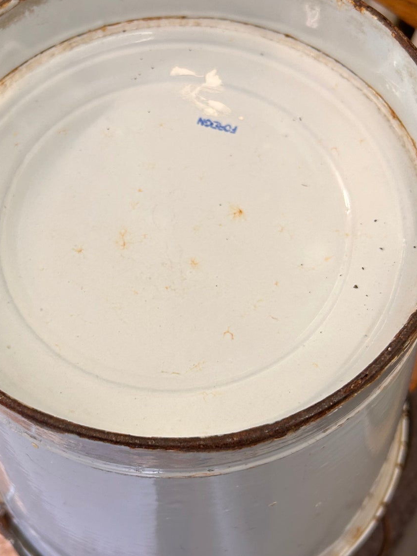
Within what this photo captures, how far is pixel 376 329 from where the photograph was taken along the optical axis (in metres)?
0.46

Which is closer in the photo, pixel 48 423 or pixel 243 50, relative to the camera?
pixel 48 423

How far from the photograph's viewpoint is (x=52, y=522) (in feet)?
1.75

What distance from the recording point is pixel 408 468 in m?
1.14

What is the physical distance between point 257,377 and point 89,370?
0.10 meters

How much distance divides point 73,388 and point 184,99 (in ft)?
0.71

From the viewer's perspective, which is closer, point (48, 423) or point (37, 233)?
point (48, 423)

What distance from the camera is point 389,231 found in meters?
0.49

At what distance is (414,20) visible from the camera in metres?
0.57

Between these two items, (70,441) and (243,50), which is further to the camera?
(243,50)

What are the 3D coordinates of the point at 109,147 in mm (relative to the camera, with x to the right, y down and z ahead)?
(-66, -87, 521)

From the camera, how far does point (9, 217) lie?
0.50 m

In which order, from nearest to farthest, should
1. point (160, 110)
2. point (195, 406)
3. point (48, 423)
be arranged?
point (48, 423)
point (195, 406)
point (160, 110)

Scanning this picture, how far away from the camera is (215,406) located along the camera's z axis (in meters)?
0.44

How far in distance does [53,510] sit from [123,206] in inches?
7.9

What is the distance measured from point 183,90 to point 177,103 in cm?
1

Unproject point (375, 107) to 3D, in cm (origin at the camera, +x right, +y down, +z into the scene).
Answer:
(11, -11, 52)

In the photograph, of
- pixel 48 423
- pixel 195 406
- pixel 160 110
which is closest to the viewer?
pixel 48 423

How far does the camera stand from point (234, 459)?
0.39 metres

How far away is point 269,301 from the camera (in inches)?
18.5

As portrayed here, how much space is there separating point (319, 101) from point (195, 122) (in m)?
0.08

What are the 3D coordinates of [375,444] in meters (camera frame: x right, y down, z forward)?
(0.11, 0.11, 0.51)

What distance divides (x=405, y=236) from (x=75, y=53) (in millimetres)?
256
